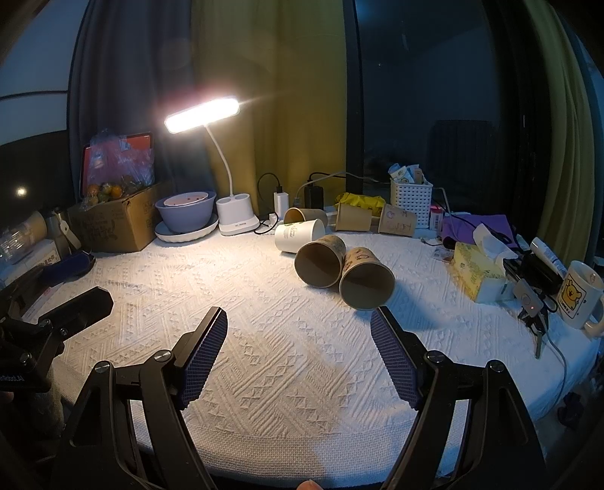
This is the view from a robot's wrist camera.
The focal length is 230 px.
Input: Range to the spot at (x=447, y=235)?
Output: Close to 44.8 centimeters.
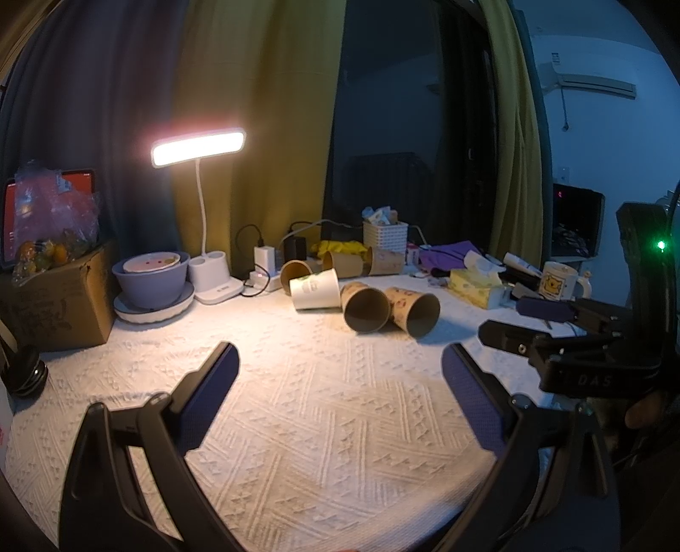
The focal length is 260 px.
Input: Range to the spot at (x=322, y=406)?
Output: Close to 25.4 centimeters.
